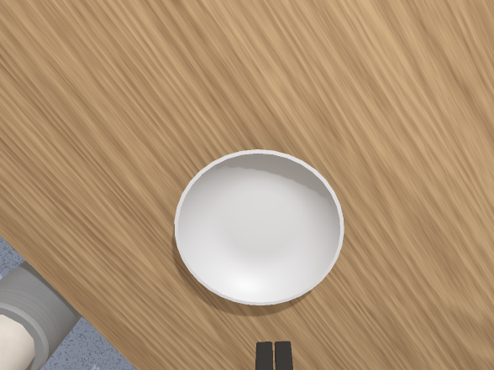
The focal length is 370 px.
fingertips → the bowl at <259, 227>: 18 centimetres
